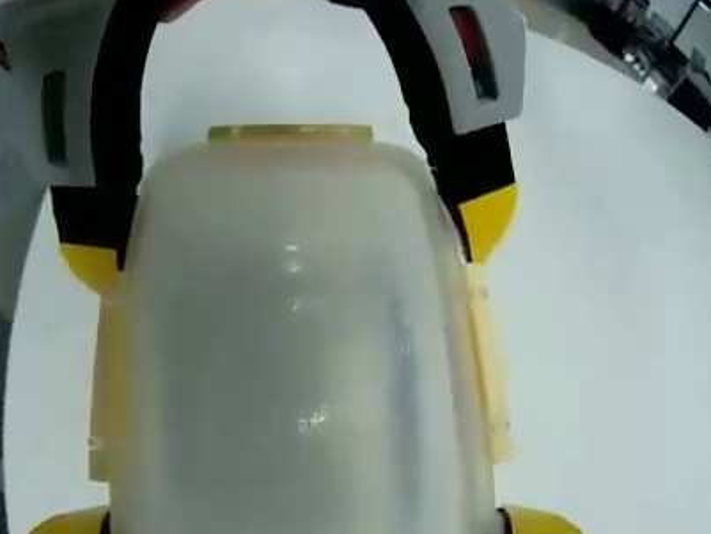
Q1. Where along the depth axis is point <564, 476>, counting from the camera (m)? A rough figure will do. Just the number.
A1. 0.16

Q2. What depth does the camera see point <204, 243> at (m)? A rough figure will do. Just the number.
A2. 0.15

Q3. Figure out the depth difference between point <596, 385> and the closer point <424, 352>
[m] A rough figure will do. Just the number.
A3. 0.04

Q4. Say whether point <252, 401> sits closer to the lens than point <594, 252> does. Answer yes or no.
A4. yes

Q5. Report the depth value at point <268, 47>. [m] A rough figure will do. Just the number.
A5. 0.29

